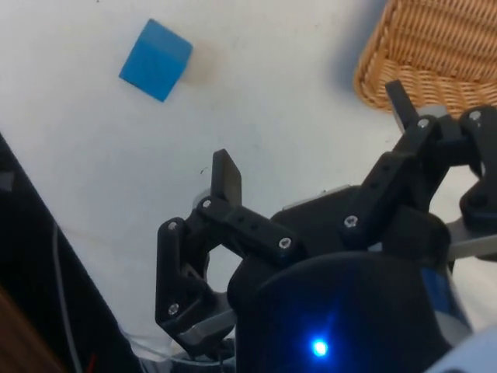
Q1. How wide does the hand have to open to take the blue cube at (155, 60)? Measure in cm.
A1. 4.9

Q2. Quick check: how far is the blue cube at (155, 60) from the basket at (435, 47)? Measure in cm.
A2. 26.7

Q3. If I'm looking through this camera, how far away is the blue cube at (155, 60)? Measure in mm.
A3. 447

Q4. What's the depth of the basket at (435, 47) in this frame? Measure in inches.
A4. 17.9

